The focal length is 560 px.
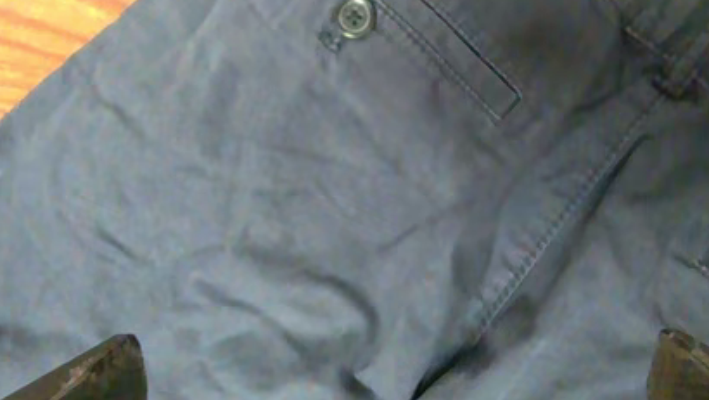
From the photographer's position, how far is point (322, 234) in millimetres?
229

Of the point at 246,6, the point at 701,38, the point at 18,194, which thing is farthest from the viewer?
the point at 18,194

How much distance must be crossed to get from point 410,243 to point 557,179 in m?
0.06

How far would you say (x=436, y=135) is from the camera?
218 mm

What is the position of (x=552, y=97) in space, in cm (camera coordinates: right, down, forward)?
(7.7, -4.0, 21.2)

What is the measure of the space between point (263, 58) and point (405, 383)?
5.58 inches

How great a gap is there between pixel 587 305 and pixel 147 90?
202 millimetres

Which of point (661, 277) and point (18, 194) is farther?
point (18, 194)

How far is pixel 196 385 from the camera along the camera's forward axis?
0.24 metres

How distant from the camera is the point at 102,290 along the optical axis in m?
0.25

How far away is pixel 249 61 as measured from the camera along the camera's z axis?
23.4cm

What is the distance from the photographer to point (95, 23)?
0.27 metres

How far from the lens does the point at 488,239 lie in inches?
8.50

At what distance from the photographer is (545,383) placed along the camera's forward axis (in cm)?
20.8

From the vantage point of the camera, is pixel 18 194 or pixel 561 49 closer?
pixel 561 49

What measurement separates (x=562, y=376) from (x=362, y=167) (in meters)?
0.11

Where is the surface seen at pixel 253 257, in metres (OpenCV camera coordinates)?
(-0.041, 0.023, 0.236)

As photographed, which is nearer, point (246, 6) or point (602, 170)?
point (602, 170)

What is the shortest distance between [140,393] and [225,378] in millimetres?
141

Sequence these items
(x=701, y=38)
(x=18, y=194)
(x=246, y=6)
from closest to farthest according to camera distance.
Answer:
(x=701, y=38) < (x=246, y=6) < (x=18, y=194)

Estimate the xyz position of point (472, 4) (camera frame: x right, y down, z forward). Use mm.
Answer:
(46, -76, 212)

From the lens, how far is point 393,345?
22.0cm

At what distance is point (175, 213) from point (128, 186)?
0.98 inches
